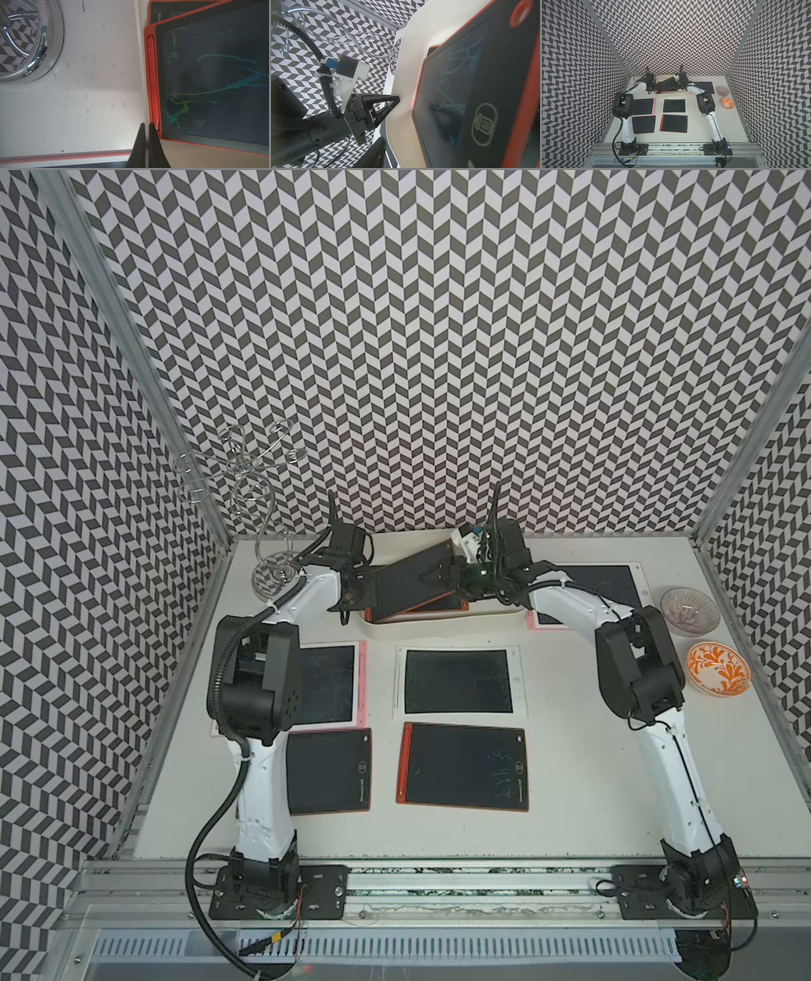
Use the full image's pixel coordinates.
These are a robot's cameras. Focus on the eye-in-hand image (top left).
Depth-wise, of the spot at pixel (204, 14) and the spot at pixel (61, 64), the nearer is the spot at pixel (204, 14).
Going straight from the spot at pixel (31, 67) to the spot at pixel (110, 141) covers 15 cm.
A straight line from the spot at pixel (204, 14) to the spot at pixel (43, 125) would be 25 cm long.
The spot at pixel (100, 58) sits 15 cm from the camera.
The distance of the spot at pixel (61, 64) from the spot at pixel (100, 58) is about 6 cm.
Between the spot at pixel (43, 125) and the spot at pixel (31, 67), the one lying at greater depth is the spot at pixel (43, 125).
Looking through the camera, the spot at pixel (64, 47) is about 15 cm away.
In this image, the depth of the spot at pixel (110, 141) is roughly 15 cm.
